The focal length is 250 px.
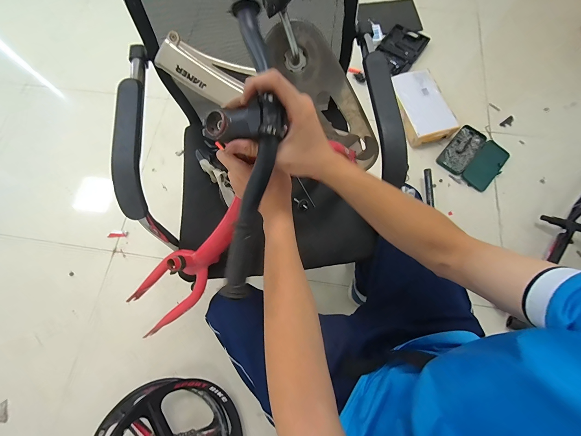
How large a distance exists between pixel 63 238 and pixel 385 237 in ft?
6.670

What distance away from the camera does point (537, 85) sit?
123.4 cm

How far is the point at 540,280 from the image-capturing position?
24.9 centimetres

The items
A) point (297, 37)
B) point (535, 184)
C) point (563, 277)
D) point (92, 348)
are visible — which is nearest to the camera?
point (563, 277)

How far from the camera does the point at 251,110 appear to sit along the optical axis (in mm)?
265

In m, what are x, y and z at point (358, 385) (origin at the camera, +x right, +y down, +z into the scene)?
(0.123, 0.300, 0.455)

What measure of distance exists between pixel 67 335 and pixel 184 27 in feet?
3.844

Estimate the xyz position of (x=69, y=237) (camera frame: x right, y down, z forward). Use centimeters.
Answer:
(-143.6, 12.7, 165.0)

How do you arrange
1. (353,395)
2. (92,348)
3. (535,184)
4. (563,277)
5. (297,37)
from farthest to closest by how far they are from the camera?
1. (535,184)
2. (92,348)
3. (297,37)
4. (353,395)
5. (563,277)

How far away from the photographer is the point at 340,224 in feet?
1.993

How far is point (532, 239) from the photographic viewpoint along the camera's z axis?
42.75 inches

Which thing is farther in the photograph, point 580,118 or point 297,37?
point 580,118

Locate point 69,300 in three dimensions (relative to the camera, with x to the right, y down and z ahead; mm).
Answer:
(-885, 330, 1017)

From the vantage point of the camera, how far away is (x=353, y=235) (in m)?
0.602

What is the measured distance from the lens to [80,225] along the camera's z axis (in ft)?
5.569

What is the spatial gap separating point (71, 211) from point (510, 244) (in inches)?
97.30

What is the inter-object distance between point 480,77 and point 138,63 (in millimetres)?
1603

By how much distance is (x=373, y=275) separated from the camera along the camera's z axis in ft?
1.910

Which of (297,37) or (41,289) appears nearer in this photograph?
(297,37)

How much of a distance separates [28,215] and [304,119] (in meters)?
1.992

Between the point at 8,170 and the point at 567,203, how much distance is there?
2.776m

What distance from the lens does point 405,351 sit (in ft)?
1.418
